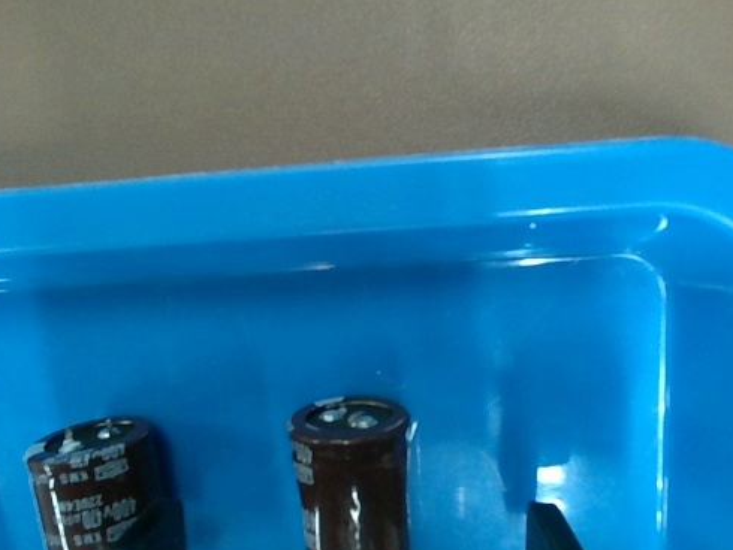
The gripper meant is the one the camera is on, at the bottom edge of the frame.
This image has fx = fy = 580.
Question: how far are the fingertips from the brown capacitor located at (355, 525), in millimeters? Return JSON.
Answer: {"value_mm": 34}

